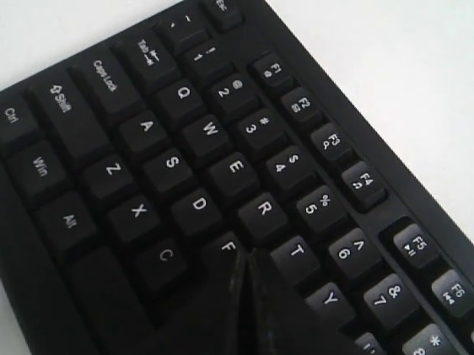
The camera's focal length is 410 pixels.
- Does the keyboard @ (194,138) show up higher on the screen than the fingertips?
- Yes.
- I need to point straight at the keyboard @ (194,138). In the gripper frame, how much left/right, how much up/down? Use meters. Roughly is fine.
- Shift 0.02 m left and 0.04 m up.
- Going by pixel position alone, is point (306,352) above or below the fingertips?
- Point (306,352) appears below the fingertips in the picture.
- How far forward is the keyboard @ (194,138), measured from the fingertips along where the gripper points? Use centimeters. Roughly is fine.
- 5 cm more.
